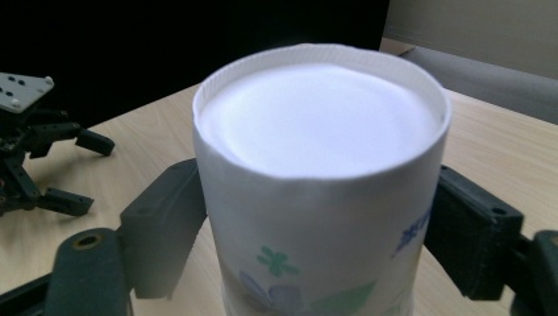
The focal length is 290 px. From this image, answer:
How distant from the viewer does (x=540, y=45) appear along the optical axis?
3.817 ft

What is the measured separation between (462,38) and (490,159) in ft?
4.638

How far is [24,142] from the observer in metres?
0.290

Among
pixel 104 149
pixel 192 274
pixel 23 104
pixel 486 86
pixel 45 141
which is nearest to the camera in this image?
pixel 192 274

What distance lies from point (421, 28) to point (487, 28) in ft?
1.052

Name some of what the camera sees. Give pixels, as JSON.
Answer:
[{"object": "cup", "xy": [323, 191]}]

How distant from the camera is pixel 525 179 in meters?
0.271

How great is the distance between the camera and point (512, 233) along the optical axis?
65mm

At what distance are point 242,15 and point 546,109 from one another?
54.44 inches

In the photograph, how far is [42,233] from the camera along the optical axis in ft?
0.929

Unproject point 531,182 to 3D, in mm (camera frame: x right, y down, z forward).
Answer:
(239, 23, 268)

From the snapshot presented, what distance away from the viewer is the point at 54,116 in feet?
1.090

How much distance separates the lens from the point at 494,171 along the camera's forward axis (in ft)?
0.924

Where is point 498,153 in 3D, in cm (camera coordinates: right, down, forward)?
(23.3, -0.4, 30.1)

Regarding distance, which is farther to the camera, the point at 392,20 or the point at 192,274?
the point at 392,20

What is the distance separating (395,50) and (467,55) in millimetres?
507

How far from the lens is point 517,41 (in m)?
1.218

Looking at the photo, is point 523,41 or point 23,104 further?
point 523,41
